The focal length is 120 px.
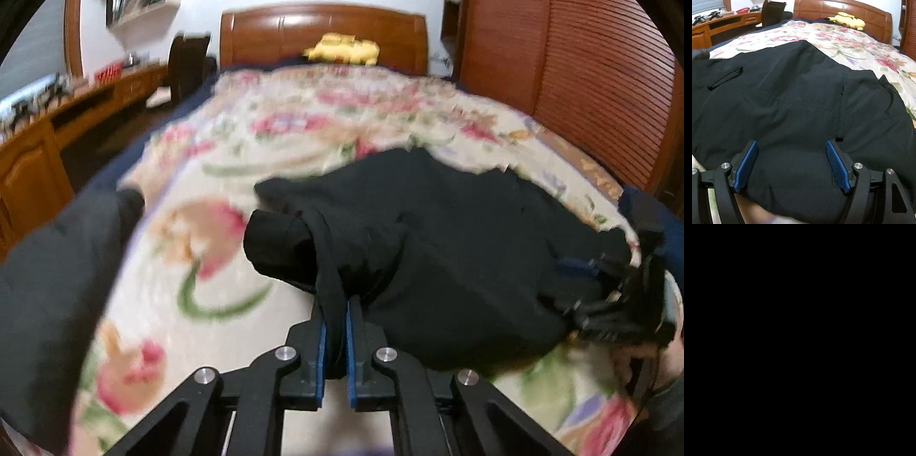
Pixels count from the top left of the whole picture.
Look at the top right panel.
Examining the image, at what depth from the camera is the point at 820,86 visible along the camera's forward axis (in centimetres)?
17.9

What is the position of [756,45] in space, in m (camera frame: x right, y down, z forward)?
(-0.203, -0.295, 0.442)

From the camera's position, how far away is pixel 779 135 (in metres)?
0.124

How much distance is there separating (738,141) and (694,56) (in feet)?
1.562

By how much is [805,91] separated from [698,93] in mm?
177

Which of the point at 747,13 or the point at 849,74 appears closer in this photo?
the point at 849,74

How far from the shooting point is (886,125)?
143 mm

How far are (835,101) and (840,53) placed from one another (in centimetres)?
35.7

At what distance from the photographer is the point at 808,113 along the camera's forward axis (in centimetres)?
14.6

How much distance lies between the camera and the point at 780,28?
3.032 feet

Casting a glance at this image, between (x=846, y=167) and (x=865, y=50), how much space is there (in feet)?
2.165

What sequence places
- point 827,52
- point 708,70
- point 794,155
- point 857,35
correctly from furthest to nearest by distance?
1. point 857,35
2. point 827,52
3. point 708,70
4. point 794,155

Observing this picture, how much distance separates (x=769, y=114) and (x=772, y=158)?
5.5 centimetres

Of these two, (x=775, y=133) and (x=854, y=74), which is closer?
(x=775, y=133)

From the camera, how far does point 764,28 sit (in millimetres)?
938

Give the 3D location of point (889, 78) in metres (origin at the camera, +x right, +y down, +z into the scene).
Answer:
(0.285, -0.109, 0.311)

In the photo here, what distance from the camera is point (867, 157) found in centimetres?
11.3

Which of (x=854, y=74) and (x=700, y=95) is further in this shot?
(x=854, y=74)

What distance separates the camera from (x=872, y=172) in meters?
0.072

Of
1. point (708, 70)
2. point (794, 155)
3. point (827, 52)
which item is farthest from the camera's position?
point (827, 52)

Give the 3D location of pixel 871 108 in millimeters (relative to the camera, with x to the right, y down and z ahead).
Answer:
(101, -5, 161)

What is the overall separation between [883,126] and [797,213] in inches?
5.85

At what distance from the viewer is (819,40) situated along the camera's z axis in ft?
1.875
